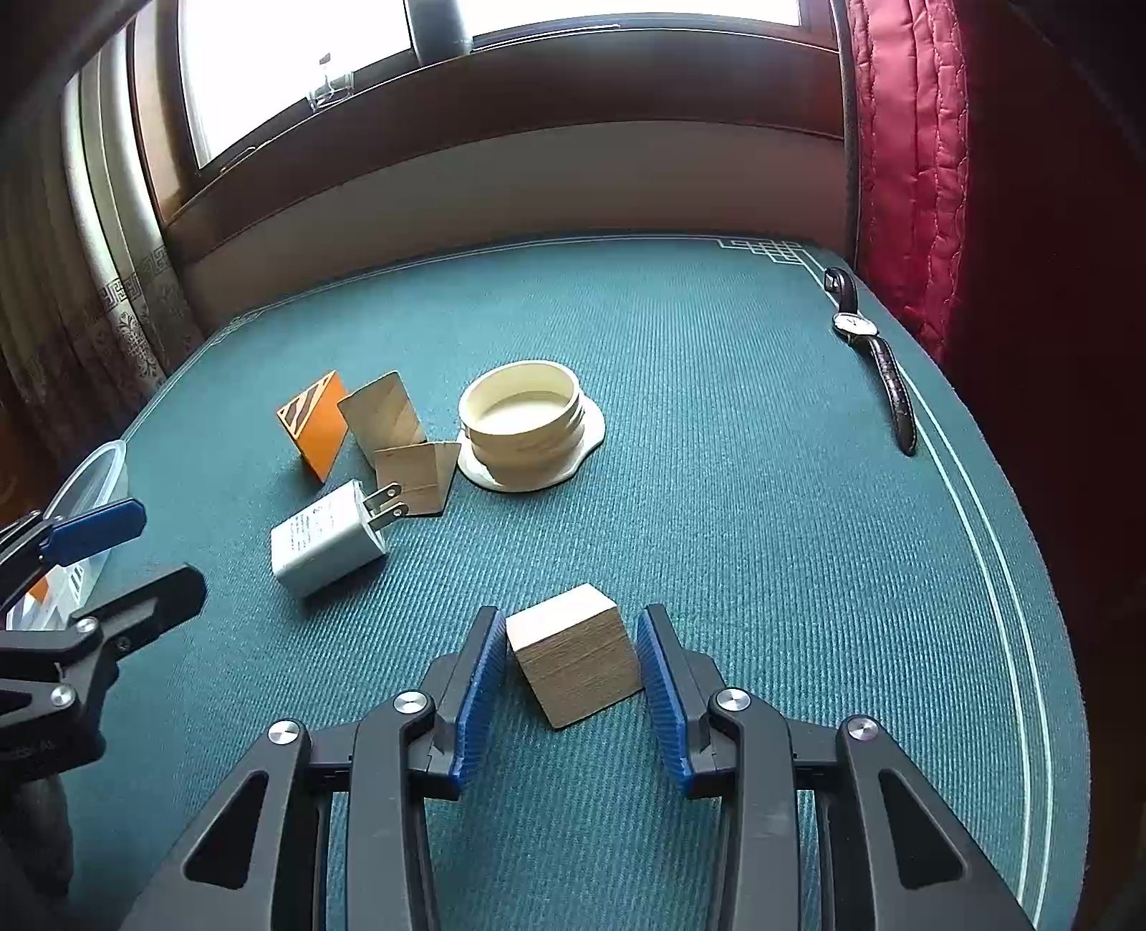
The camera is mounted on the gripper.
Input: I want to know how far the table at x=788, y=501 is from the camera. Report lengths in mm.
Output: Estimated at 147 mm.
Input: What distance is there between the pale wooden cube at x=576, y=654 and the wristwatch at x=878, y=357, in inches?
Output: The distance is about 7.8 in.
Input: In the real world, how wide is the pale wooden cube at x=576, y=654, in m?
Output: I'd put it at 0.029 m.
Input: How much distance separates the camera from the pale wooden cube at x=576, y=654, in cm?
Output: Its depth is about 10.9 cm.
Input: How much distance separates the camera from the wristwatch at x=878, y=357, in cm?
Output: Maybe 17.5 cm.
